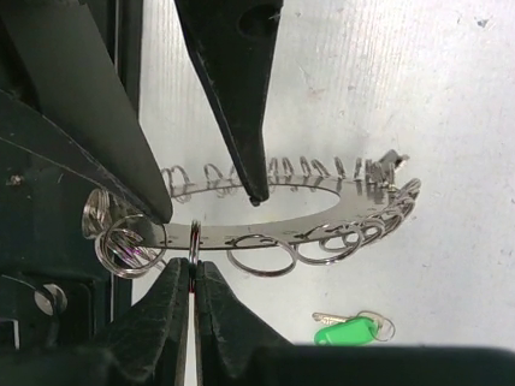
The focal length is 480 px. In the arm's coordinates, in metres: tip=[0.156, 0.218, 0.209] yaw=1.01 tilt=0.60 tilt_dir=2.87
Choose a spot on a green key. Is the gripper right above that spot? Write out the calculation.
Green key: pixel (360, 331)
Spot straight below the gripper: (249, 153)
Offset right in the image ≈ 0.091 m
Offset up in the image ≈ -0.133 m
Image right, in the arm's axes = (cos(yaw), sin(yaw)) = (cos(1.01), sin(1.01)) = (0.532, 0.847)
Image up, in the arm's axes = (-sin(yaw), cos(yaw)) = (-0.847, 0.532)
Move = offset right * image right + offset up * image up = 0.091 * (0.532, 0.847) + (-0.133) * (-0.847, 0.532) = (0.161, 0.006) m
New position = tip + move = (0.156, 0.218) + (0.161, 0.006) = (0.317, 0.224) m
Distance to move = sqrt(0.161^2 + 0.006^2) = 0.161 m
Lined up (within 0.02 m)? 0.161 >= 0.02, so no
